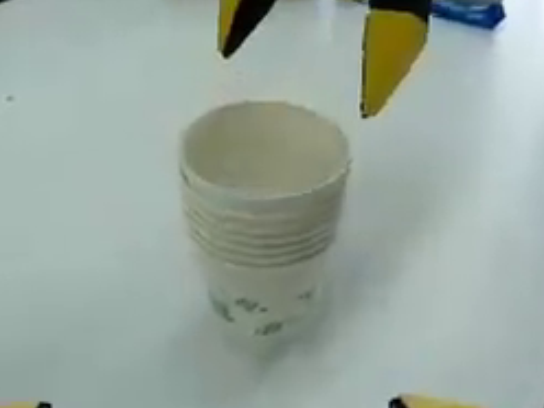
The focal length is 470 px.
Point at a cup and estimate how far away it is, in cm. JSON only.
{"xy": [264, 163], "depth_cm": 23.2}
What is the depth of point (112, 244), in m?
0.329
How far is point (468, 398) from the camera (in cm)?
21.2
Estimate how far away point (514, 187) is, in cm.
35.0
